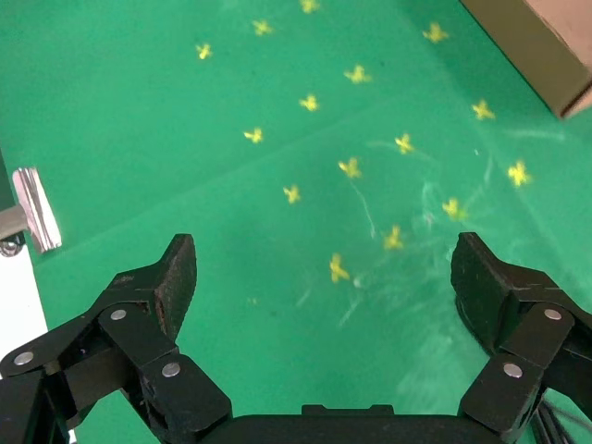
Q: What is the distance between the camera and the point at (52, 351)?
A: 8.9cm.
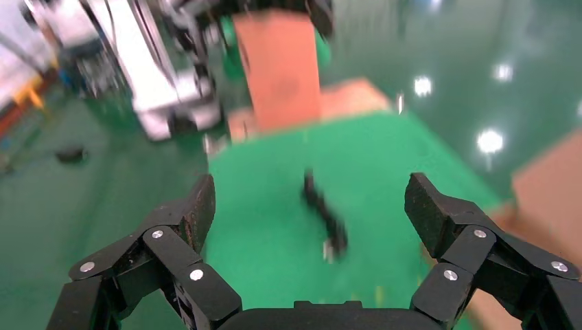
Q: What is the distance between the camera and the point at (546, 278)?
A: 8.2cm.
